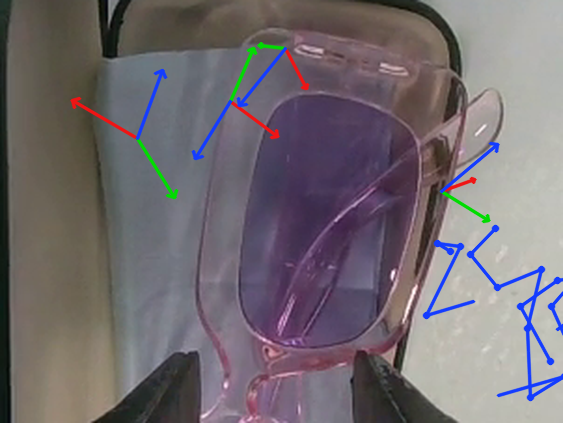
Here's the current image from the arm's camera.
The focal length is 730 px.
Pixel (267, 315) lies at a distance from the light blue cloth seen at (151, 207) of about 3.3 centimetres.
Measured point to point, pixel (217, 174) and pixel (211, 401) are 5.1 centimetres apart.
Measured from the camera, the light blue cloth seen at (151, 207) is 14.7 centimetres away.
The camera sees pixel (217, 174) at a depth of 14.5 centimetres.
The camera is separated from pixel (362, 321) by 15.2 centimetres.
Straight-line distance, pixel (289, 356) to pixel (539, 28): 8.6 centimetres.
